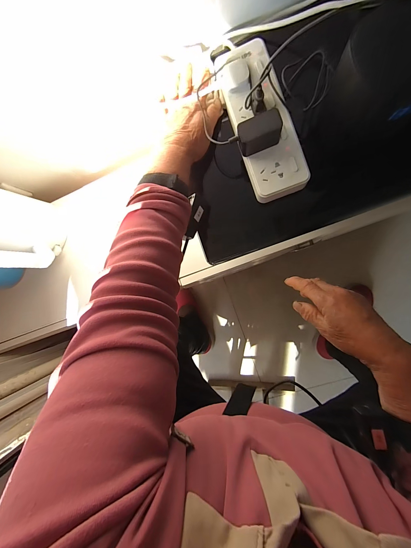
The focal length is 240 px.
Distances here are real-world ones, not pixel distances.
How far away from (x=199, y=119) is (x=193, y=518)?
439mm

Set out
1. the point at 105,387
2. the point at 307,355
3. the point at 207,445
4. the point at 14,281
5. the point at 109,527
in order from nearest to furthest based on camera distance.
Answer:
the point at 109,527
the point at 105,387
the point at 207,445
the point at 14,281
the point at 307,355

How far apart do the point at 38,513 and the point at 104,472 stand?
0.034 m

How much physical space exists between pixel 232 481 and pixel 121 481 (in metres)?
0.109

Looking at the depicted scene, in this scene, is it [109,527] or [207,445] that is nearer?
[109,527]

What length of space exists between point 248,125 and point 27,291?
0.725 meters

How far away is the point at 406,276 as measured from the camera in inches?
30.08

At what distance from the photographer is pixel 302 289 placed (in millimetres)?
344

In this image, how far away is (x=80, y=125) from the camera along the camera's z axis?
0.577m

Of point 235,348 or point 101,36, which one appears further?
point 235,348

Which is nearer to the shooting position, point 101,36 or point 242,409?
point 242,409

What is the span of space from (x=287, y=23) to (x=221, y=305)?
667mm

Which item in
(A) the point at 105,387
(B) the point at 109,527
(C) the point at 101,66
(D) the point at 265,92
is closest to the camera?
(B) the point at 109,527

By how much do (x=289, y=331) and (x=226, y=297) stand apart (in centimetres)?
23.0

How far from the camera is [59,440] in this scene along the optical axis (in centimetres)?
16.0

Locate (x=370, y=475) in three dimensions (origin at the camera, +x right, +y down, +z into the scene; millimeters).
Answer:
(170, 207, 250)

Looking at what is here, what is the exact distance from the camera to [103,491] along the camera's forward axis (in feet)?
0.466

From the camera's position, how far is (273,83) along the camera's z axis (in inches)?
13.48

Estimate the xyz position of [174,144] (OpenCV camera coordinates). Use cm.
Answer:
(-4.3, -18.2, 34.3)

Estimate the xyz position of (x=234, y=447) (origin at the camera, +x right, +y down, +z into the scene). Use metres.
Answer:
(0.030, 0.178, 0.248)

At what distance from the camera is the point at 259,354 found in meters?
0.809

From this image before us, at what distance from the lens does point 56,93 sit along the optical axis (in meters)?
0.522

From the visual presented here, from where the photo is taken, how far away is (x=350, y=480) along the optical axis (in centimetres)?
24.1
